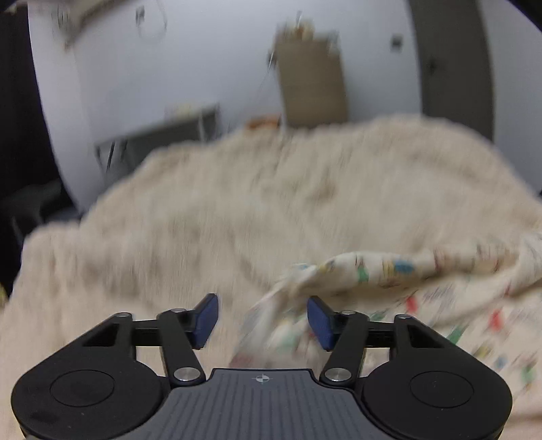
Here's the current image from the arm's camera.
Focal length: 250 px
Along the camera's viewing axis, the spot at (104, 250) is 14.6 in out.
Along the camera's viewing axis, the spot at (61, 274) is 15.2 in out.
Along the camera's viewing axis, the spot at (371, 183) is 16.6 in out.
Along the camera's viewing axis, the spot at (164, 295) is 13.2 in out.
